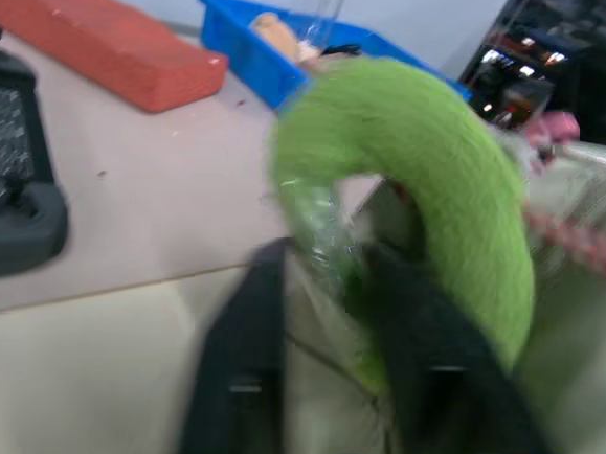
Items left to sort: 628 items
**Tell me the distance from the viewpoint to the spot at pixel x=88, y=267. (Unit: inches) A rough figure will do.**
9 inches

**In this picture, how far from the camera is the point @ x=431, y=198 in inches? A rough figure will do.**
4 inches

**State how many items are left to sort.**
There are 628 items left to sort.

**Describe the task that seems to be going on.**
The gripper seems to be handling a green object beside a pale bag-like object.

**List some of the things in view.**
green curved object, blue bin, red block, black device with buttons, pale bag-like object

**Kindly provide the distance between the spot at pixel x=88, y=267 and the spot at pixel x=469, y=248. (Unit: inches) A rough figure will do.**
8 inches

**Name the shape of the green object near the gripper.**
a curved arch, like a hook

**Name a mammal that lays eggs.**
the platypus

